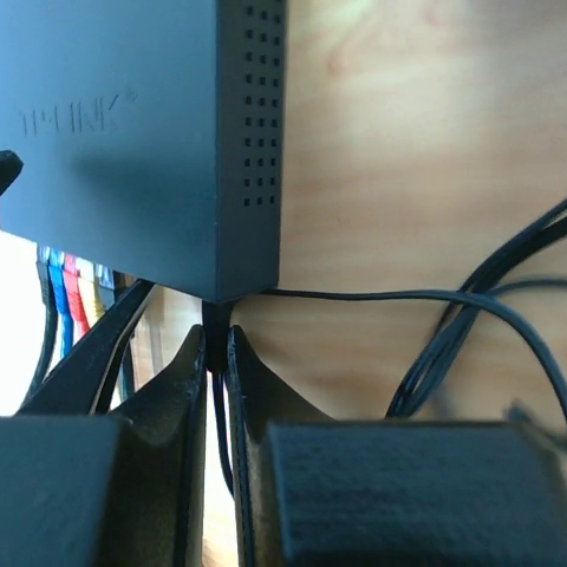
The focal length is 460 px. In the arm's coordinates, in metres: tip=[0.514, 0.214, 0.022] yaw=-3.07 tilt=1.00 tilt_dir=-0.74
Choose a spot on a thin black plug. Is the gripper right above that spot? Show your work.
Thin black plug: pixel (217, 317)
Going straight down, the gripper lands at: (219, 344)
Offset right in the picture ~ 0.007 m
Offset up in the picture ~ 0.012 m
Picture right, in the arm's axes = (cos(yaw), sin(yaw)) = (cos(-3.07), sin(-3.07)) = (-0.997, -0.072)
Picture up, in the arm's axes = (-sin(yaw), cos(yaw)) = (0.072, -0.997)
Move = offset right * picture right + offset up * picture up = 0.007 * (-0.997, -0.072) + 0.012 * (0.072, -0.997) = (-0.006, -0.012) m
Goal = tip + move = (0.514, 0.214) + (-0.006, -0.012) = (0.508, 0.202) m
Length of the move = sqrt((-0.006)**2 + (-0.012)**2) = 0.013 m
Lined up (within 0.02 m)? 0.013 < 0.02, so yes
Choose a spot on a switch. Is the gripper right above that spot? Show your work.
Switch: pixel (123, 131)
Going straight down, the gripper lands at: (219, 344)
Offset right in the picture ~ -0.014 m
Offset up in the picture ~ 0.065 m
Picture right, in the arm's axes = (cos(yaw), sin(yaw)) = (cos(-3.07), sin(-3.07)) = (-0.997, -0.072)
Picture up, in the arm's axes = (-sin(yaw), cos(yaw)) = (0.072, -0.997)
Move = offset right * picture right + offset up * picture up = -0.014 * (-0.997, -0.072) + 0.065 * (0.072, -0.997) = (0.019, -0.064) m
Goal = tip + move = (0.514, 0.214) + (0.019, -0.064) = (0.533, 0.150) m
Length of the move = sqrt(0.019**2 + (-0.064)**2) = 0.067 m
Lined up (within 0.02 m)? 0.067 >= 0.02, so no
